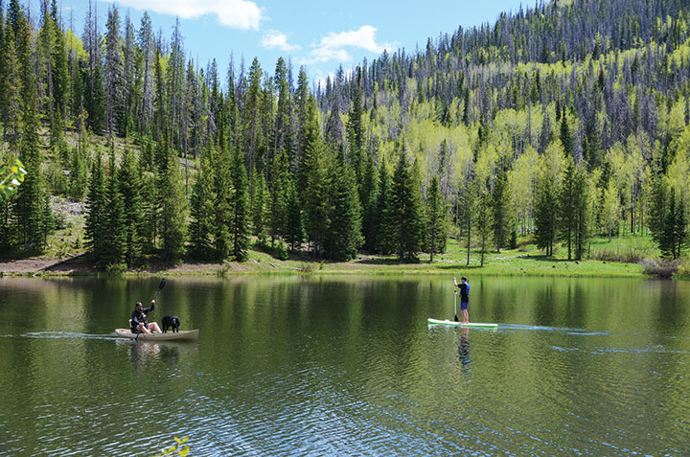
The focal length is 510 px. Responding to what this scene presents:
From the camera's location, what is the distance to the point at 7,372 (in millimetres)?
21188

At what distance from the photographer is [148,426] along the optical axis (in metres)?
15.7

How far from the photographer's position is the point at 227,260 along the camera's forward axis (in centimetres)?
7444

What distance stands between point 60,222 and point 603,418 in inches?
2900

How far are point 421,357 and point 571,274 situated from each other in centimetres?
6119

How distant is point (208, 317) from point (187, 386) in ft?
49.8

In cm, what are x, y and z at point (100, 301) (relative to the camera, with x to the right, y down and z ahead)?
(-1959, 583, 4119)

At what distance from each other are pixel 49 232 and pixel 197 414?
204 ft

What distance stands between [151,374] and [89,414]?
5003 millimetres

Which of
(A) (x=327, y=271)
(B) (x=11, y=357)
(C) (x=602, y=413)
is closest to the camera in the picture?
(C) (x=602, y=413)

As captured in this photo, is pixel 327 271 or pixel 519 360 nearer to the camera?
pixel 519 360

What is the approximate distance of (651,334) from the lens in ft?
102

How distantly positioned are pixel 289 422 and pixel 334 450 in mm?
2540

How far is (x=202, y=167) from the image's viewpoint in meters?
76.4

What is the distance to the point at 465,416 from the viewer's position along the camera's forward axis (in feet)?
56.3

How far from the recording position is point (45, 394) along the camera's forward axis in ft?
60.8

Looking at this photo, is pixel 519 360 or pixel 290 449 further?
pixel 519 360

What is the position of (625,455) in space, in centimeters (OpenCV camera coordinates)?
(767, 621, 1409)

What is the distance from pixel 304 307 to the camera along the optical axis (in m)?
40.6

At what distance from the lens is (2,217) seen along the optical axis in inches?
2581

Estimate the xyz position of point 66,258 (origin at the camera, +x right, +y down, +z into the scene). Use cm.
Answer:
(-3562, 380, 6588)

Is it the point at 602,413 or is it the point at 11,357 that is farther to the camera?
the point at 11,357

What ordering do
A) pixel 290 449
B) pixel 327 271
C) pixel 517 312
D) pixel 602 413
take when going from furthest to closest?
pixel 327 271, pixel 517 312, pixel 602 413, pixel 290 449
